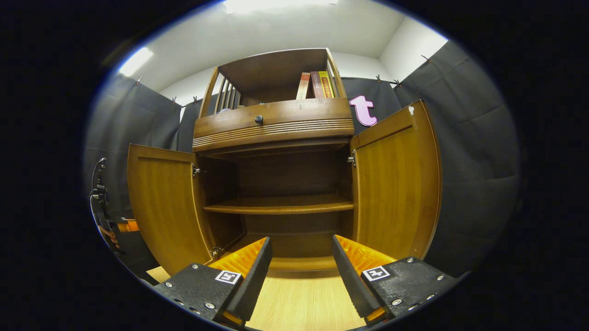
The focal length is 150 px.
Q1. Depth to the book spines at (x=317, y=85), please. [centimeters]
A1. It's 60.4 centimeters away.

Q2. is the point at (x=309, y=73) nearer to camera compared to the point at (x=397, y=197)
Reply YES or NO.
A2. NO

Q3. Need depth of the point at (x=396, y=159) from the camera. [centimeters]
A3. Estimated at 22.6 centimeters.

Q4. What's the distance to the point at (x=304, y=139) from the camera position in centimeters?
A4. The camera is 43.2 centimeters from the point at (x=304, y=139).

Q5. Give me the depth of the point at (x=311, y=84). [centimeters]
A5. Around 63.5 centimeters.

